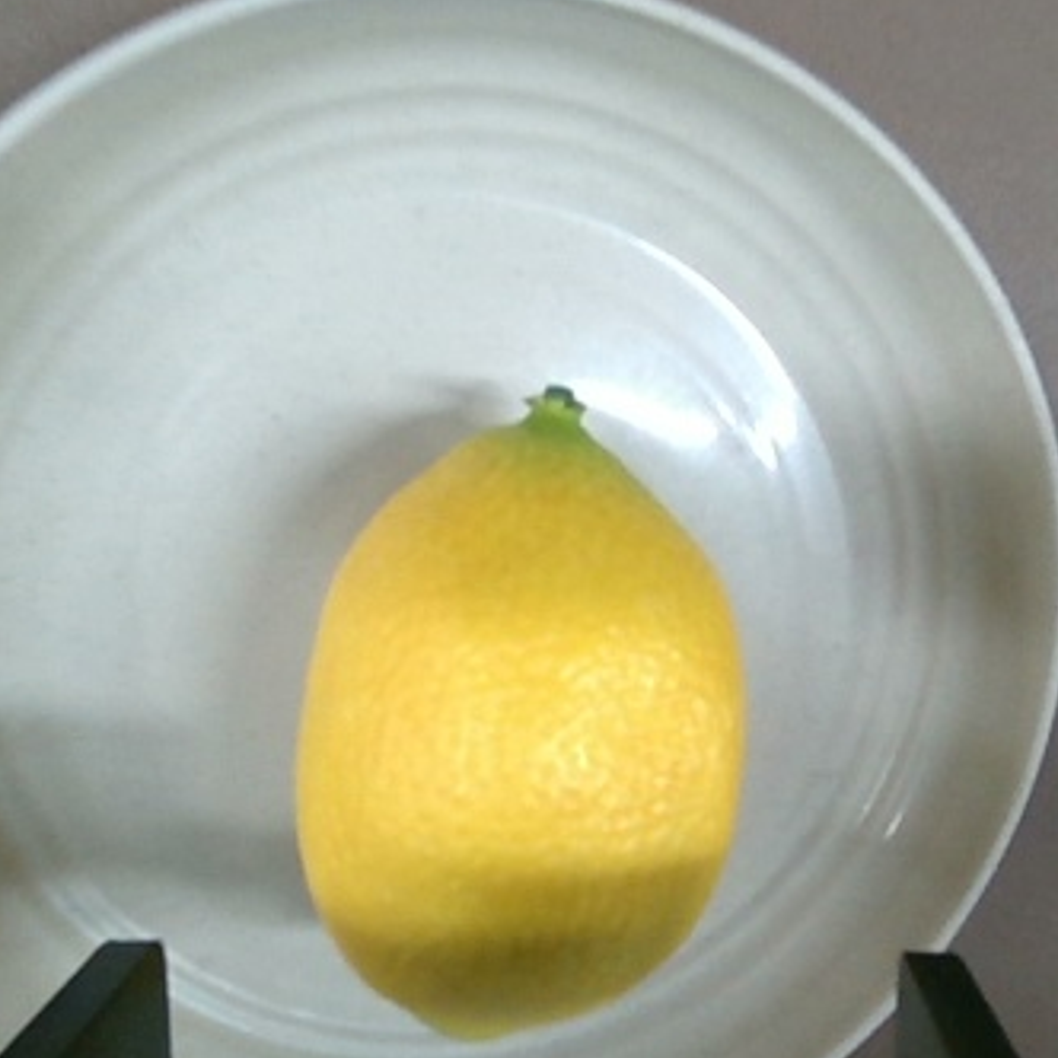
Input: Edge to edge, how wide is the lemon? I need it in millimetres. Answer in JSON.
Output: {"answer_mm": 70}
Input: Work out how far the plate is from the camera's viewpoint. I need it in millimetres. Answer in JSON.
Output: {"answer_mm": 188}
Input: The lemon — depth? I need it in millimetres. Answer in JSON.
Output: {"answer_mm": 155}
